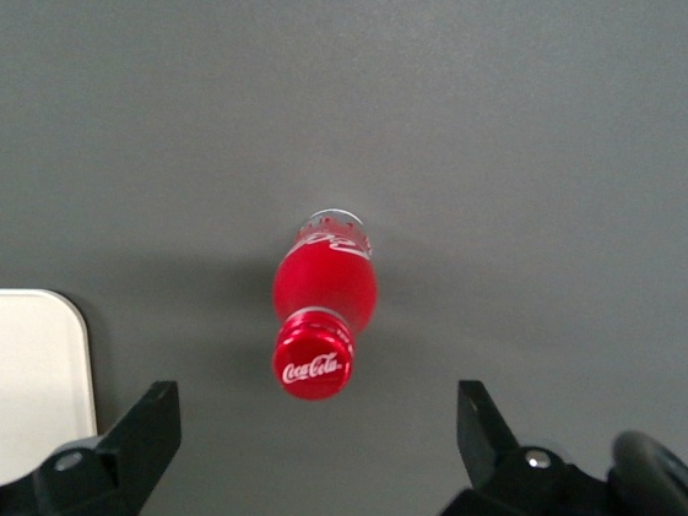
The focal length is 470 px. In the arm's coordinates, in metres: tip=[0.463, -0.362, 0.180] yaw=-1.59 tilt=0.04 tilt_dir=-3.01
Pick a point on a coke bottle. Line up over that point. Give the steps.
Coke bottle: at (323, 303)
Where the gripper would land: (313, 389)
Error right in the image ≈ 0.003 m
Error up in the image ≈ 0.020 m
Image right, in the arm's axes = (cos(yaw), sin(yaw)) = (cos(-1.59), sin(-1.59)) = (-0.019, -1.000)
Image up, in the arm's axes = (-sin(yaw), cos(yaw)) = (1.000, -0.019)
Move = error right × image right + error up × image up = 0.003 × (-0.019, -1.000) + 0.020 × (1.000, -0.019) = (0.020, -0.003) m
Goal = tip + move = (0.463, -0.362) + (0.020, -0.003) = (0.483, -0.365) m
Length of the move = √(0.020² + (-0.003)²) = 0.02022 m
Lined up before moving (within 0.02 m)? 0.02022 ≥ 0.02, so no
